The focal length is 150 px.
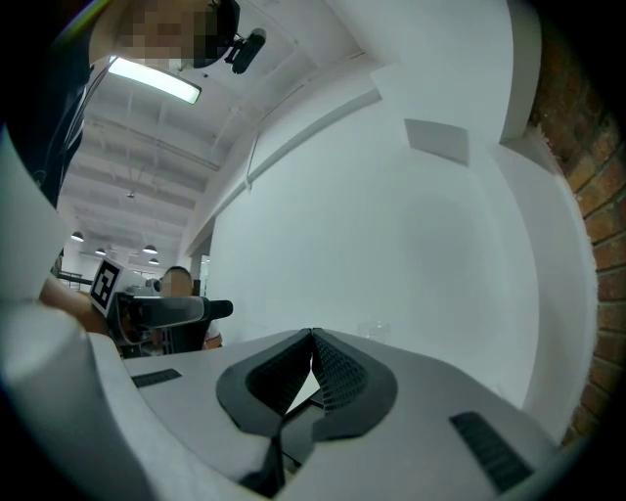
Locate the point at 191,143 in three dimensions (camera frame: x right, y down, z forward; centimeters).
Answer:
(-211.7, -186.3, 178.0)

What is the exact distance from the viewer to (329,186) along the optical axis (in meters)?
0.69

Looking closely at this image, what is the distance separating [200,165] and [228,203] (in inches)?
82.84

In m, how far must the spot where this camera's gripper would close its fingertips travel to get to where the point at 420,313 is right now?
0.44

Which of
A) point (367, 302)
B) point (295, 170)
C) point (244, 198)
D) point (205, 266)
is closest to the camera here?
point (367, 302)

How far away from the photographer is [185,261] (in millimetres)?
4594

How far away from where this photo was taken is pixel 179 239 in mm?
5163

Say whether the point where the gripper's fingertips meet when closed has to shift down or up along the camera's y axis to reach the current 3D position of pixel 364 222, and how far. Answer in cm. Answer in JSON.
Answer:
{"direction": "up", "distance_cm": 16.0}

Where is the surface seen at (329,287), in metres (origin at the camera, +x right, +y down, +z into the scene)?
(0.064, 0.149, 0.589)

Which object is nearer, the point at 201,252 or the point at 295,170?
the point at 295,170

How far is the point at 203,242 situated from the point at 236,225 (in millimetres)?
2419

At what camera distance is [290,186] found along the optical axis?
87.9cm

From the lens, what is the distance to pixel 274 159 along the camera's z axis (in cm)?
106.7

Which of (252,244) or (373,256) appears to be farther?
(252,244)

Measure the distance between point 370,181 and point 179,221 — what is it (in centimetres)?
681.9

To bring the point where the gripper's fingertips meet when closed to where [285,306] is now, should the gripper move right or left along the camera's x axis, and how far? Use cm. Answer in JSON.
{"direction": "left", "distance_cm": 13.6}

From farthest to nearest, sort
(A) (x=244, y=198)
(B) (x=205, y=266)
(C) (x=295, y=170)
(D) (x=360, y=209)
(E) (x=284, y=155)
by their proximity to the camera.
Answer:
(B) (x=205, y=266), (A) (x=244, y=198), (E) (x=284, y=155), (C) (x=295, y=170), (D) (x=360, y=209)

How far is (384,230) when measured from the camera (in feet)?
1.61

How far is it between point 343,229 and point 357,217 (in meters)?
0.07

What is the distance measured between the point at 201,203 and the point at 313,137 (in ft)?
11.10

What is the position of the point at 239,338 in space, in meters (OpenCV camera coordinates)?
(-0.563, 0.666, 0.959)

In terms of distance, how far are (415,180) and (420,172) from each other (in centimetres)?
3.8

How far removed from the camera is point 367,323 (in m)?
0.47

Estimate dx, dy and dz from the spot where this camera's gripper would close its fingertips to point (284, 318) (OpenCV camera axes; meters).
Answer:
(-0.142, 0.294, 0.602)

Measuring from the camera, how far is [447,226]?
35.9 centimetres

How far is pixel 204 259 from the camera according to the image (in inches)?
178.13

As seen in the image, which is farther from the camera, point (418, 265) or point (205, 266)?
point (205, 266)
